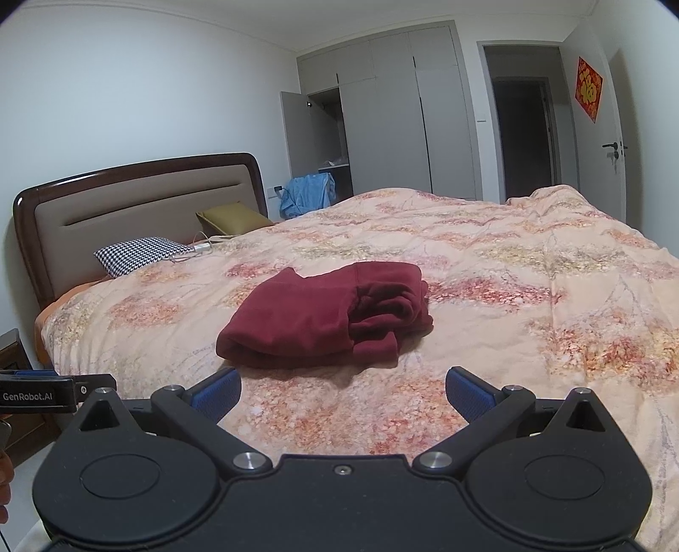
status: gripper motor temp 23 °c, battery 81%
Q1. is the camera less than 3.2 ft away from point <445, 59>
Return JSON.
A1. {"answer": false}

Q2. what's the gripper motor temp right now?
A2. 23 °c

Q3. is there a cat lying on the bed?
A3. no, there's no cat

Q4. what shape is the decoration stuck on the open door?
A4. it's a diamond shape, like a square turned on its corner.

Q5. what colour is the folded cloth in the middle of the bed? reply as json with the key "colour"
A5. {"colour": "dark red"}

